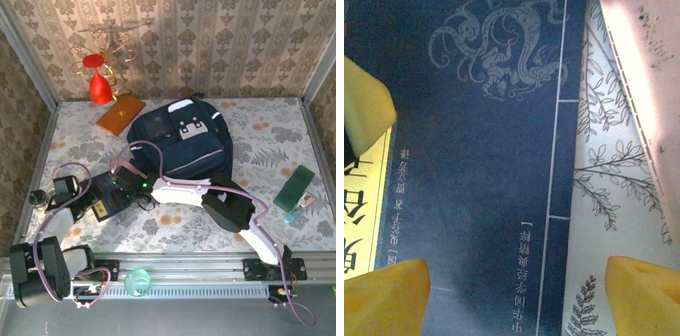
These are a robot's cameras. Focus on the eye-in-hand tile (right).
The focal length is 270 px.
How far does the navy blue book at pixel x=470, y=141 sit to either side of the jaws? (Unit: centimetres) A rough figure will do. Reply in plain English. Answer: Measured sideways from the fingers, the position of the navy blue book at pixel x=470, y=141 is 2 centimetres to the left.
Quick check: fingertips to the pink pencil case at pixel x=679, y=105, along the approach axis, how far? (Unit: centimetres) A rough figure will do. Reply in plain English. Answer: Looking down the gripper's axis, the fingertips are behind the pink pencil case at pixel x=679, y=105 by 4 centimetres.
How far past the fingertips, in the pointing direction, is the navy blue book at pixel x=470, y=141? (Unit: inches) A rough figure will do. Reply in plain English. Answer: Depth-wise, along the approach, the navy blue book at pixel x=470, y=141 lies in front of the fingers by 2 inches.
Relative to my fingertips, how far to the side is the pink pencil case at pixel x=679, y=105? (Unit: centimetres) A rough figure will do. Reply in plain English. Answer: The left/right displacement of the pink pencil case at pixel x=679, y=105 relative to the tool tip is 6 centimetres to the right.
